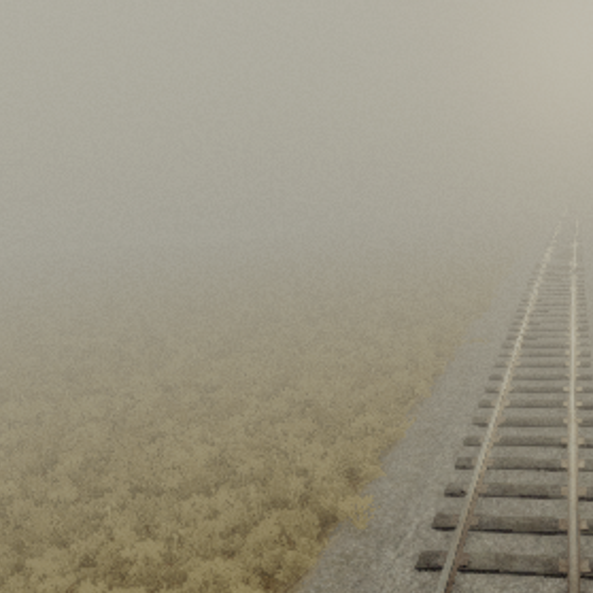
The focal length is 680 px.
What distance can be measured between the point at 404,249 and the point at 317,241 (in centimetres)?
1331

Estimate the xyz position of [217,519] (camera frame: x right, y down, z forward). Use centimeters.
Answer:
(-129, 374, 1137)

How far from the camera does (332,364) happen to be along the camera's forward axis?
20.8 meters

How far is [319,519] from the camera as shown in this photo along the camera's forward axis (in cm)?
1090

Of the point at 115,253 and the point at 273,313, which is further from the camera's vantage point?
the point at 115,253

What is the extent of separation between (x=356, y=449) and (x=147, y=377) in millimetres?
9761

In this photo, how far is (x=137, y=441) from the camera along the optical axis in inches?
592

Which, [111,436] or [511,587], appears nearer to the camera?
[511,587]

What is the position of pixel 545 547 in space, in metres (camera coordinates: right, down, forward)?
(3.28, 3.31, 8.21)

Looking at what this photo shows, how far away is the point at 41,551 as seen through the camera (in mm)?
11239

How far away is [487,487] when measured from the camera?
1012 cm

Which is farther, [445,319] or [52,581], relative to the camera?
[445,319]

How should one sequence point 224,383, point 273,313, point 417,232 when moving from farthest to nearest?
1. point 417,232
2. point 273,313
3. point 224,383

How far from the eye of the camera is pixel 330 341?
24.3 m

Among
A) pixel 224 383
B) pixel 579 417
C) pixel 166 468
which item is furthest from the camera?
pixel 224 383

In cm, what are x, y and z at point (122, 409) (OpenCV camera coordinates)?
(-434, 304, 1864)

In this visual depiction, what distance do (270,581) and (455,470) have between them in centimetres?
358

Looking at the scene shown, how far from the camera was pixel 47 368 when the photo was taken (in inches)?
949

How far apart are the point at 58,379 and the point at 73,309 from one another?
49.7 ft

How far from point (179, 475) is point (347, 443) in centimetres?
330

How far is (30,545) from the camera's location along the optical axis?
11.1m
